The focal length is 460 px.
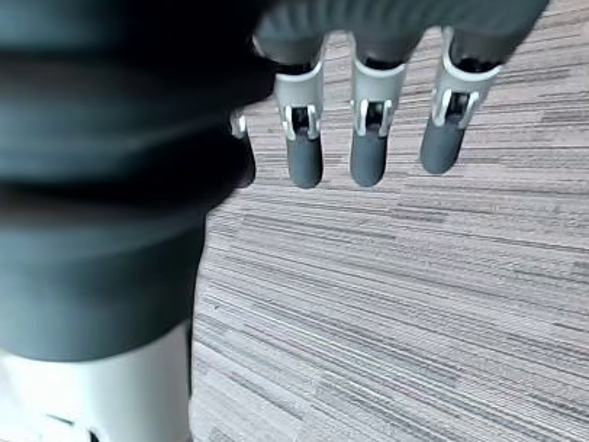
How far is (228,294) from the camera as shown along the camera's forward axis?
1.071 m

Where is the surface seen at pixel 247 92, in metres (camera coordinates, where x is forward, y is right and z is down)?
(0.064, -0.006, -0.017)

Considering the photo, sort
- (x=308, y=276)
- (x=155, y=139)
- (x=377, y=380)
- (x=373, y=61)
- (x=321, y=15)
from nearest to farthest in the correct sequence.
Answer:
1. (x=155, y=139)
2. (x=321, y=15)
3. (x=373, y=61)
4. (x=377, y=380)
5. (x=308, y=276)

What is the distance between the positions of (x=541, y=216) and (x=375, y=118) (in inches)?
26.75

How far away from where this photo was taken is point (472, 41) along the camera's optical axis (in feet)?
0.337

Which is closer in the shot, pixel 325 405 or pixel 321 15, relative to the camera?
pixel 321 15

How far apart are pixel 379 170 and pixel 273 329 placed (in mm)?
786

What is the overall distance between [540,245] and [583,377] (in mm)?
203

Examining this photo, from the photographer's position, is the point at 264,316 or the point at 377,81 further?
the point at 264,316

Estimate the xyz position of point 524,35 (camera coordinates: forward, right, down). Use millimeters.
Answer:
(103, 49, -39)

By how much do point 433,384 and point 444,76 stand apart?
0.659 meters

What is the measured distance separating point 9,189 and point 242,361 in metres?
0.946

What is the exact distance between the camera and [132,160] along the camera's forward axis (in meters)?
0.050

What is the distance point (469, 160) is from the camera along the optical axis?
863mm

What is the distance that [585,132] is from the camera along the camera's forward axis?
0.754 metres

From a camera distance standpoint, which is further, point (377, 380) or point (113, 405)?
point (377, 380)

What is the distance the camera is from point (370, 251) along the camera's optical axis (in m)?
0.892

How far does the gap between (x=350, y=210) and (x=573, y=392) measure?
52.1cm

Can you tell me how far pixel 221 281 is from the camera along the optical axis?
3.643 ft

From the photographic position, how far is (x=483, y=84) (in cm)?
13.2

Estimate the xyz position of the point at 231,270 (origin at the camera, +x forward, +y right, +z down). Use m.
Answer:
(1.107, -0.154, 0.121)

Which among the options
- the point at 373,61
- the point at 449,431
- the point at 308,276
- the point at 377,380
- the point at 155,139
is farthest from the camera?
the point at 308,276

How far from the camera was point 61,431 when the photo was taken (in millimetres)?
65
